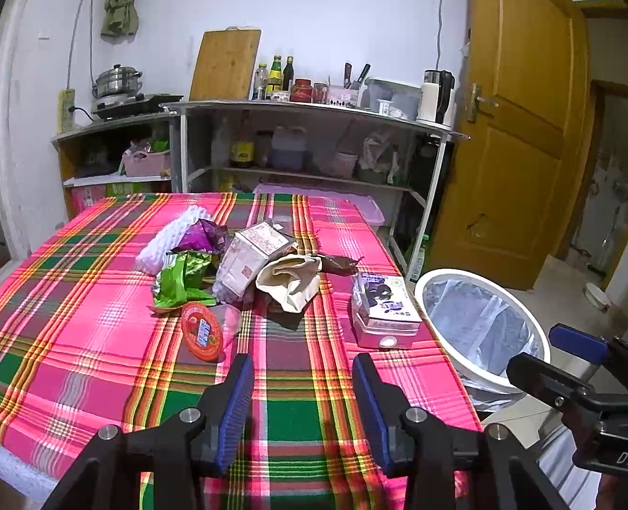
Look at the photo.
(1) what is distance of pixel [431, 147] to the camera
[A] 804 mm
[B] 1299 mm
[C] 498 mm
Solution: B
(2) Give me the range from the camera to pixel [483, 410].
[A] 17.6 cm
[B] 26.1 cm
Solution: B
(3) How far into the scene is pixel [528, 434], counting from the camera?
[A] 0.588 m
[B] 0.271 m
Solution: A
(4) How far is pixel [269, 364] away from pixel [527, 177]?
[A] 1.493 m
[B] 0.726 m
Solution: A
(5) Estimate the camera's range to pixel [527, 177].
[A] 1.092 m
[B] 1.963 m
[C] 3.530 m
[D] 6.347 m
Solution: A
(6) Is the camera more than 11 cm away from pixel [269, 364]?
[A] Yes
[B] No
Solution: A
